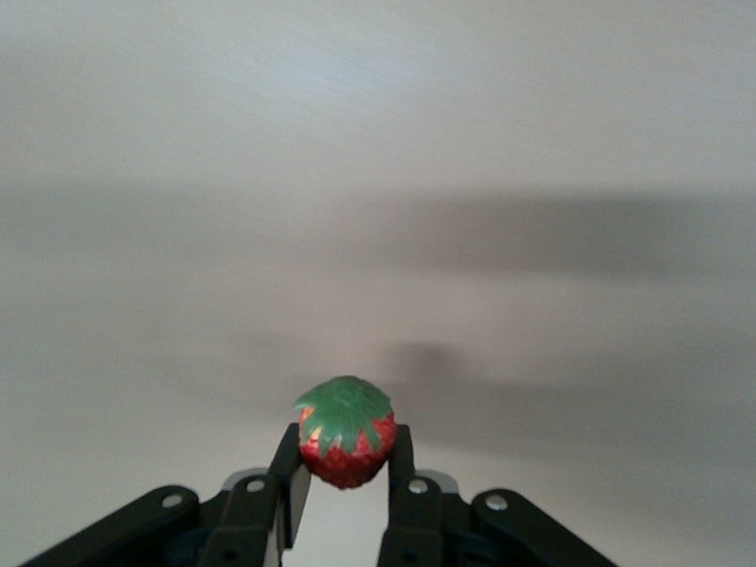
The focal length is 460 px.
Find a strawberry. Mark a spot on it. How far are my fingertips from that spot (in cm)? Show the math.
Where the fingertips would meet: at (350, 451), depth: about 16.4 cm
Strawberry: at (347, 428), depth: about 13.4 cm
Ahead = object depth - fingertip depth = 13.4 - 16.4 = -3.0 cm
Right of the fingertips: about 0.1 cm
Down from the fingertips: about -1.8 cm
Total distance = sqrt(ahead^2 + right^2 + down^2) = sqrt((-3.0)^2 + 0.1^2 + (-1.8)^2) = 3.5 cm
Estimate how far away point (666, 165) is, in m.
0.161
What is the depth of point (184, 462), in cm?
23.9
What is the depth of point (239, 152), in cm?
18.6
